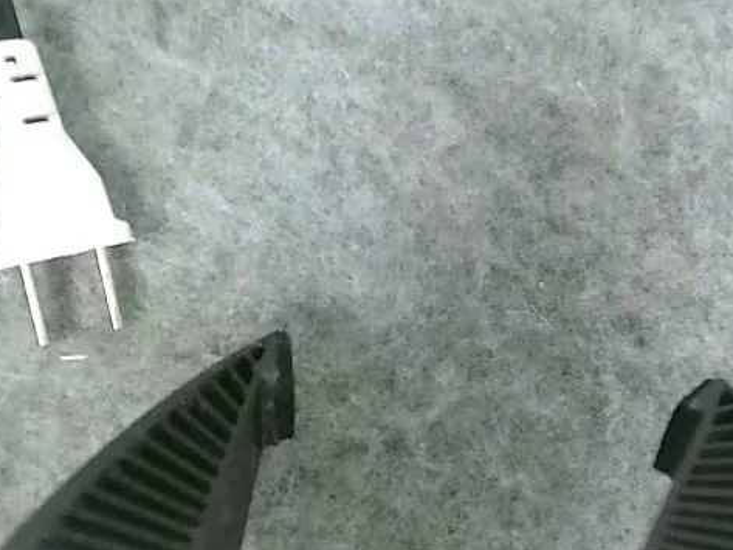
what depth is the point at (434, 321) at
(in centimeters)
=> It's about 14.9 centimeters away.
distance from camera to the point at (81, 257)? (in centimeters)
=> The point at (81, 257) sits about 13.4 centimeters away.
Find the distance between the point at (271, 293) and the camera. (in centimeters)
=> Approximately 14.1 centimeters.
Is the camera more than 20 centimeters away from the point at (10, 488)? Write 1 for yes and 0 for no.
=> 0
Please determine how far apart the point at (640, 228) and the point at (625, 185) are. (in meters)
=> About 0.011 meters apart.
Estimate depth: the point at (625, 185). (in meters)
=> It's roughly 0.164 meters from the lens.
